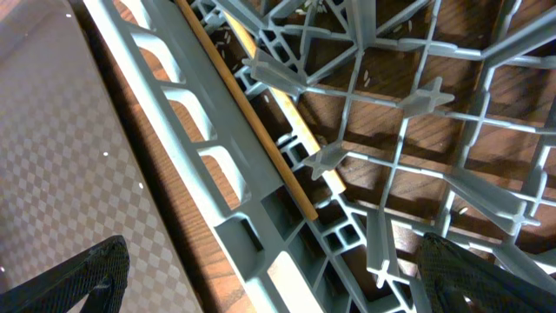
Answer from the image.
### What's the camera's distance to the surface at (92, 47), in centimetres?
Roughly 27.7 centimeters.

### What's the depth of the surface at (349, 238) in this frame, in centimetres?
Looks like 20.0 centimeters.

### camera to the surface at (241, 54) longer than camera to the surface at (433, 52)? Answer yes or no.
Yes

### Report the depth value at the surface at (155, 261). In centimetres, please.
That's 27.5 centimeters.

### From the camera's viewpoint, is the surface at (53, 181) closer in than the surface at (200, 154)? Answer yes or no.
No

